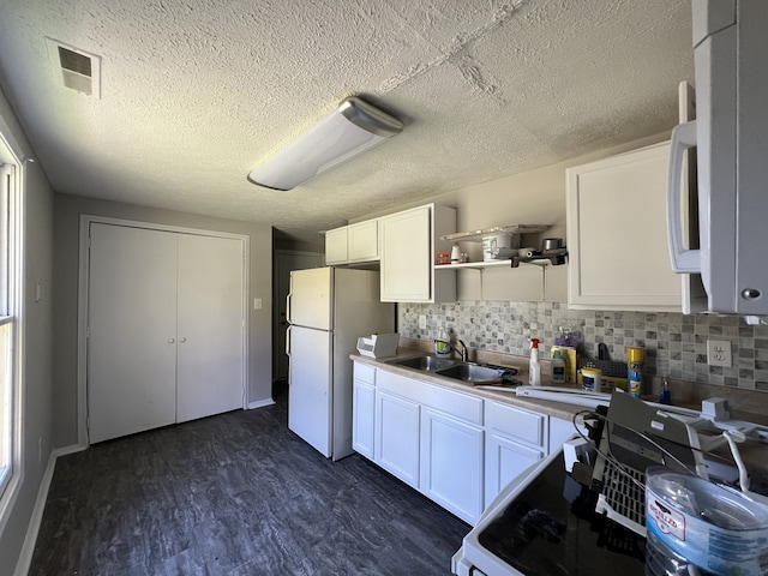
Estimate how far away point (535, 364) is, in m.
1.863
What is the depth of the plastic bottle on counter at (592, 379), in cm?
166.3
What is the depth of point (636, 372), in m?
1.641
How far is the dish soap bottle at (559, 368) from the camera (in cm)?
188.0
